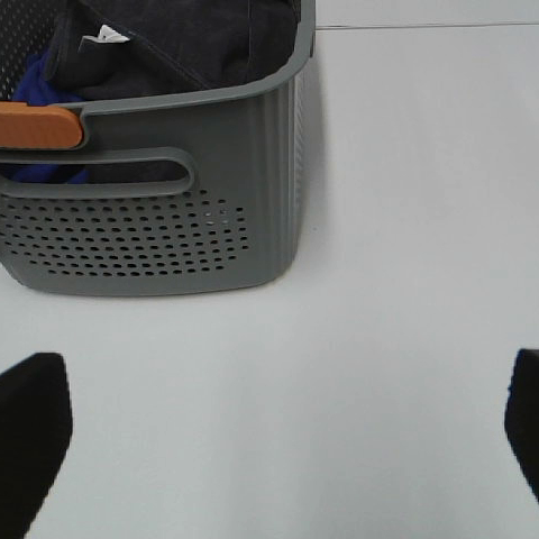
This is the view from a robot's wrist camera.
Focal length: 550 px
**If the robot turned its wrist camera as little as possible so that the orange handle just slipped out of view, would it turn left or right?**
right

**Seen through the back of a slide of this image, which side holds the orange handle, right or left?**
right

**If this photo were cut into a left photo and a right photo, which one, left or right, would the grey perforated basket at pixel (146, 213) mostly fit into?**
left

